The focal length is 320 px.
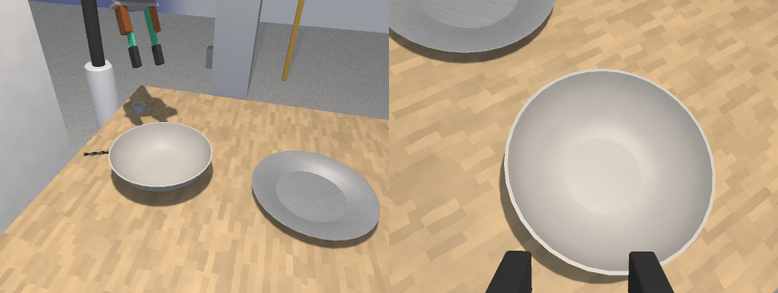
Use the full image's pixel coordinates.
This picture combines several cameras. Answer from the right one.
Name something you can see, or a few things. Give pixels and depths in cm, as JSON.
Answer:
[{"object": "bowl", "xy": [609, 170], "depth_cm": 32.9}]

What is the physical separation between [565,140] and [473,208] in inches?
4.41

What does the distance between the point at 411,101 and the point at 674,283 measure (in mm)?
320

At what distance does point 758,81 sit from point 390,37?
44.0cm

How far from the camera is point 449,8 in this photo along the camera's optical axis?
0.37 metres

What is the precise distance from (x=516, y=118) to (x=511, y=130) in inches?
0.51

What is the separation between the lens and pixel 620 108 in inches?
13.44

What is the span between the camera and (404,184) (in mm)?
296

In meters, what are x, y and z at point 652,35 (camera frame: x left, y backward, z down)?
(-0.088, -0.409, -0.141)

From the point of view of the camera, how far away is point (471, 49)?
33.8cm

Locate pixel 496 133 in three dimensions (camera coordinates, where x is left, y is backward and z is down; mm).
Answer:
(90, -329, -14)

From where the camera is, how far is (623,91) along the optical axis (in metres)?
0.33

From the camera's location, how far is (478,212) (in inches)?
11.71

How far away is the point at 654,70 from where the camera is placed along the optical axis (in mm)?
389

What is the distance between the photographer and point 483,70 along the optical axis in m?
0.35
